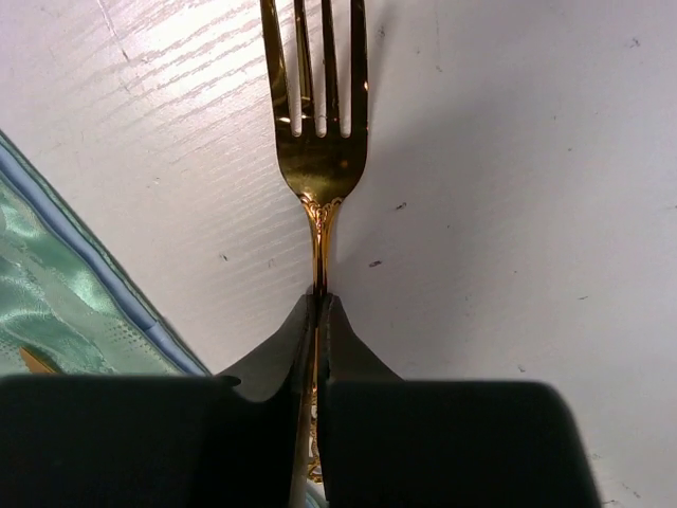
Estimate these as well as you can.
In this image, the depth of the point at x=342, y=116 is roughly 11.8 centimetres.
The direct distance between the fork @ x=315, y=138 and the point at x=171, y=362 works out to 10.5 centimetres.
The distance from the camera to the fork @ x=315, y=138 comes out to 11.9 centimetres.
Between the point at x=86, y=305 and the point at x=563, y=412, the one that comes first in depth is the point at x=563, y=412.
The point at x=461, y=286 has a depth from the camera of 14.3 centimetres.
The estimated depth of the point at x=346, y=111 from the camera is 11.7 centimetres.
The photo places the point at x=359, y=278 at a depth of 14.3 centimetres.
